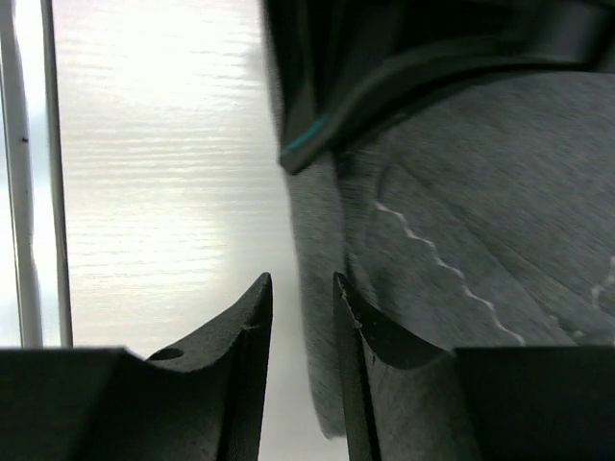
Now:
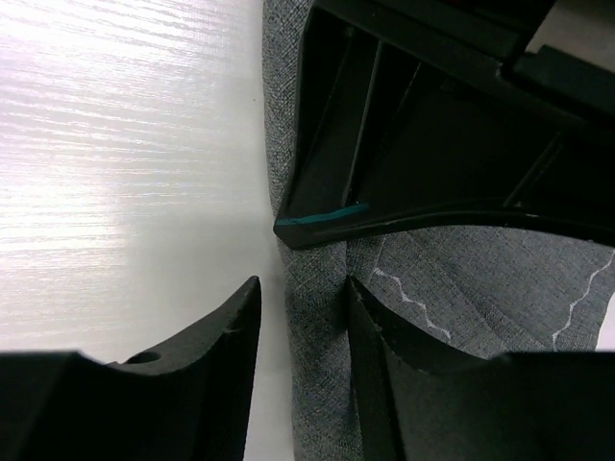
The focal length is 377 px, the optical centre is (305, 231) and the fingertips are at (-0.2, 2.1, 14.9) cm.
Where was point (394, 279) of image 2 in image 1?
[397, 214]
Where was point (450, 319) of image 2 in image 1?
[460, 258]
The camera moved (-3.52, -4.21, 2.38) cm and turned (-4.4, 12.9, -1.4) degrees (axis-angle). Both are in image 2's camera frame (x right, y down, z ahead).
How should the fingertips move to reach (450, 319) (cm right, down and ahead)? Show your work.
In image 1: (460, 258)
Lens distortion: small
With the camera's turn undone = (460, 258) rotated by (4.4, -12.9, 1.4) degrees = (367, 231)
Parallax in y = 231 − 319 = -88 px
Pixels from centre = 231 − 231 = 0 px
Depth = (focal length × move down − pixels from centre × move ahead) / parallax = (377 × (-4.21) − 0 × 2.38) / (-88) = (-1587.17 − 0) / (-88) = -1587.17 / (-88) = 18.0 cm
Right of the camera = (x − centre x) × depth / focal length = (450 − 305) × 18.0 / 377 = 6.9 cm
Down from the camera = (y − centre y) × depth / focal length = (319 − 231) × 18.0 / 377 = 4.2 cm
Offset = (right, down, depth) − fingertips = (6.9, 4.2, 18.0) − (-0.2, 2.1, 14.9) = (7.1, 2.1, 3.1) cm
Between the fingers? no
